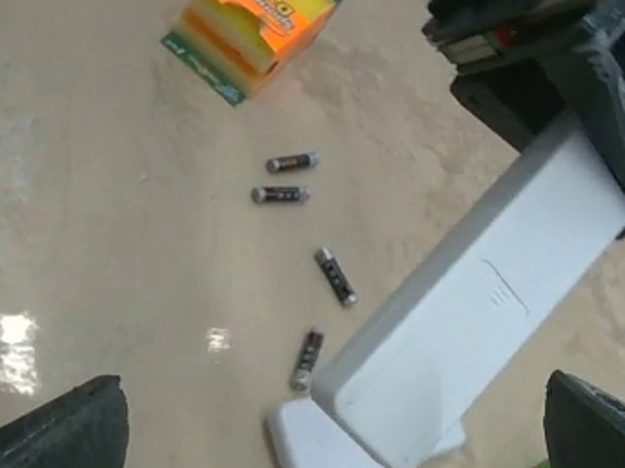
The straight-line distance between the surface at (57, 386) and the surface at (376, 97) is 0.373 m.
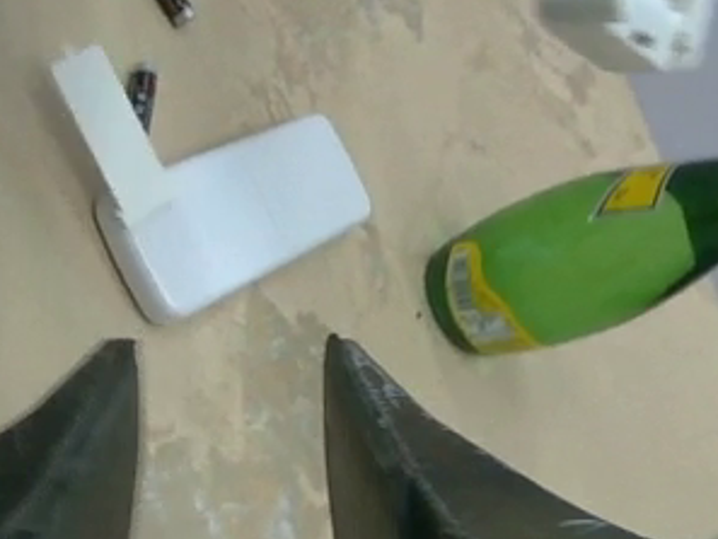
The straight-line distance between the surface at (247, 298) and the surface at (259, 267) is 0.019 m.
